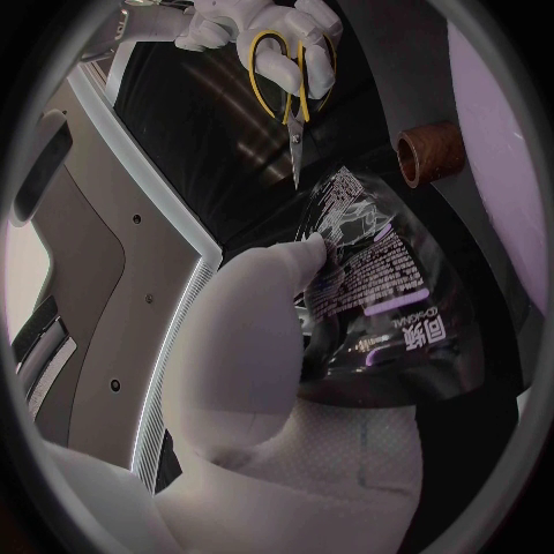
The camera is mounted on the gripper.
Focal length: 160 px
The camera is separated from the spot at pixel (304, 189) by 43.3 inches.
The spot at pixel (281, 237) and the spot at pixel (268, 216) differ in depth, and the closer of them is the spot at pixel (281, 237).
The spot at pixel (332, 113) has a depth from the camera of 29.7 inches.
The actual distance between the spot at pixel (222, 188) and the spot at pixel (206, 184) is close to 6.2 inches.
